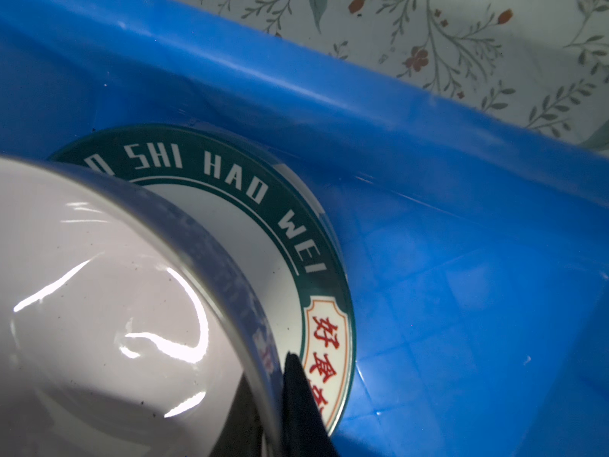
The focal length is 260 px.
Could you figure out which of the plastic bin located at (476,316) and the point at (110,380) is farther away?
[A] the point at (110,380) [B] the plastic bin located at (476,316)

B

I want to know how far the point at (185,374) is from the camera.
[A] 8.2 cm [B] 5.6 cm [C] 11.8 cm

C

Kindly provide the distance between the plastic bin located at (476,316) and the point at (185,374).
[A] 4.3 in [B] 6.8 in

B

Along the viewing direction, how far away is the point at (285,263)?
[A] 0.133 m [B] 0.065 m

A

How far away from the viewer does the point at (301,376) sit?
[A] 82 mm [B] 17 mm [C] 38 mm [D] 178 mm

A

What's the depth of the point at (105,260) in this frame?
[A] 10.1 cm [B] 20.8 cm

A

